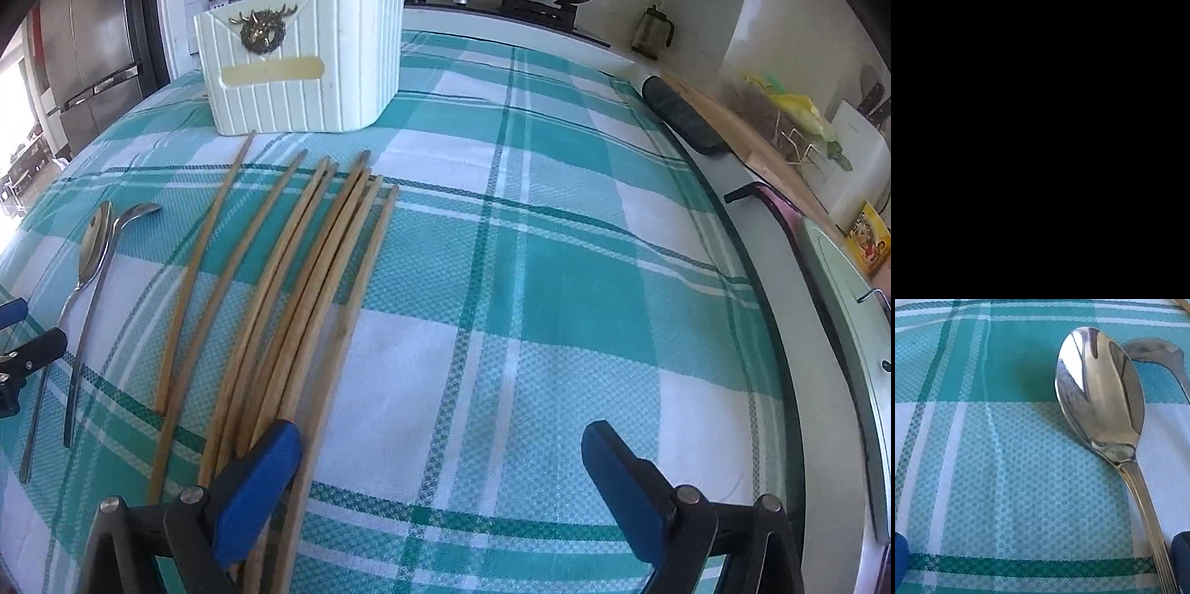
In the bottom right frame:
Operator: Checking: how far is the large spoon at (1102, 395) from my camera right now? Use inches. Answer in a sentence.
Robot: The depth of the large spoon at (1102, 395) is 5.2 inches.
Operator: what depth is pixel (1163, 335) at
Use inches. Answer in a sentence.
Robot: Seen from the camera, pixel (1163, 335) lies at a depth of 7.1 inches.
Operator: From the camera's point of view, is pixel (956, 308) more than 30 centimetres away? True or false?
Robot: False.
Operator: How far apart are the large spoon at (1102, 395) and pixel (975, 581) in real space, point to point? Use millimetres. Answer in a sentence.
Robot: The real-world distance between the large spoon at (1102, 395) and pixel (975, 581) is approximately 91 millimetres.
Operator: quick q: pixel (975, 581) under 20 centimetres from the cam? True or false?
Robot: True.
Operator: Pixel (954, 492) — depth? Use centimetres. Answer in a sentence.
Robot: Pixel (954, 492) lies at roughly 12.2 centimetres from the camera.
